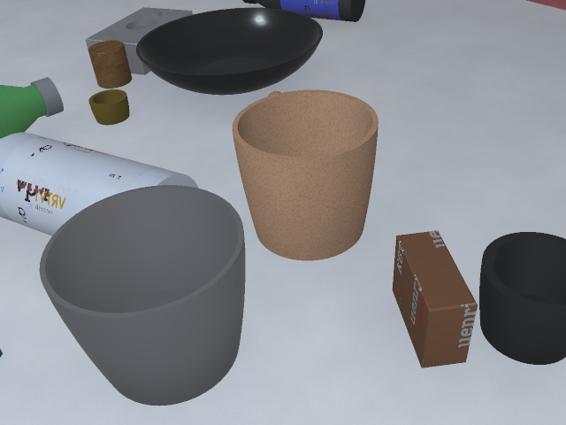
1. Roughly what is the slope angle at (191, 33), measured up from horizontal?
50°
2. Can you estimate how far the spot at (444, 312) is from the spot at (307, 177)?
0.095 m
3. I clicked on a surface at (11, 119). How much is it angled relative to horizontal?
85°
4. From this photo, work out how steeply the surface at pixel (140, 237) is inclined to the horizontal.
83°
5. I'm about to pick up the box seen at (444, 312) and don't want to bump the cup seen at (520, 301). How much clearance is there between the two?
0.010 m
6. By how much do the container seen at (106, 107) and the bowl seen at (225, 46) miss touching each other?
0.030 m
